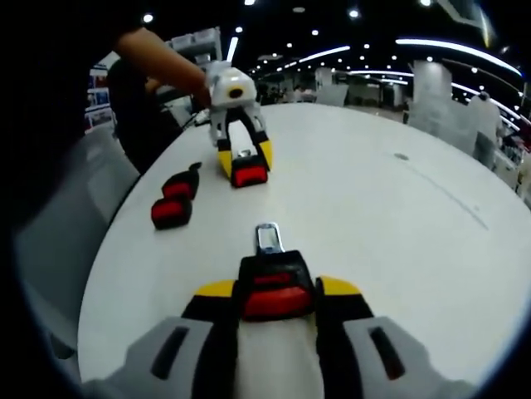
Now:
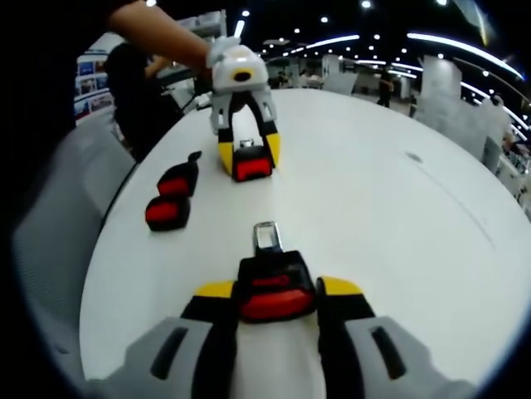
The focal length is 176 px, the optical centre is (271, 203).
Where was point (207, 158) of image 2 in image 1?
[207, 167]
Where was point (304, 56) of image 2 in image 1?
[297, 70]
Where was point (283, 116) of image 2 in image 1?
[277, 129]
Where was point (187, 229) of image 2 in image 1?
[189, 230]
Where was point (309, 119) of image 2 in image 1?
[302, 130]
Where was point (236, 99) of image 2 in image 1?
[231, 114]
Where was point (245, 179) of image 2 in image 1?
[243, 185]
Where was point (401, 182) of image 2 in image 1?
[391, 180]
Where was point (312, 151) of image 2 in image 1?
[305, 158]
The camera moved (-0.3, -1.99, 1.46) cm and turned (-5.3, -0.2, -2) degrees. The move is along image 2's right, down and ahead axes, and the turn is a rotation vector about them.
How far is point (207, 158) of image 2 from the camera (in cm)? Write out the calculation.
Match in image 1: (207, 167)
Lens distortion: too large to triangulate
Depth ≈ 30.5 cm
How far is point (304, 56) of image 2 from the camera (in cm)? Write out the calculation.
Match in image 1: (297, 70)
Lens distortion: too large to triangulate
Depth ≈ 427.0 cm
